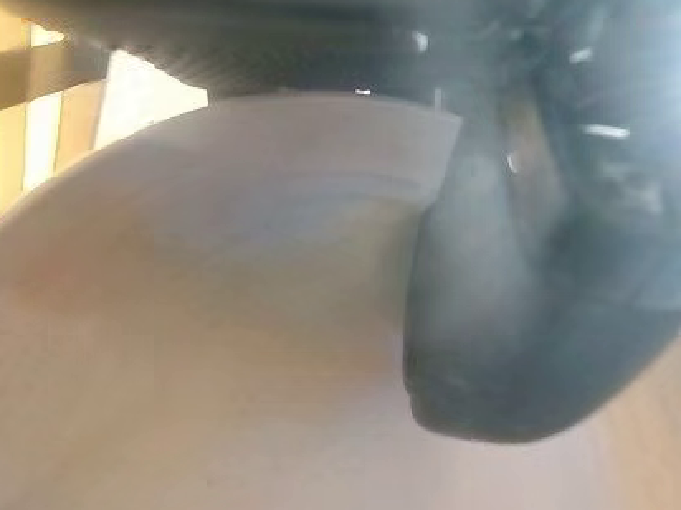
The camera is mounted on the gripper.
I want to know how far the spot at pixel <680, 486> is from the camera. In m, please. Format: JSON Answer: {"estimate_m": 0.104}
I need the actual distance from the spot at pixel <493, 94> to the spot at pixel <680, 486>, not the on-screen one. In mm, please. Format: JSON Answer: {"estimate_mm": 94}
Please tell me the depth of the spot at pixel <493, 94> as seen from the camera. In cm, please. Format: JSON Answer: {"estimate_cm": 7.2}
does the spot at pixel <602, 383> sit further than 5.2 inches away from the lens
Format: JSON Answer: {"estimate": false}
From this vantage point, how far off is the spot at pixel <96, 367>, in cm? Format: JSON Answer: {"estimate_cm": 8.1}
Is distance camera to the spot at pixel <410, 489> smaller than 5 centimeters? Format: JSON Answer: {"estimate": false}
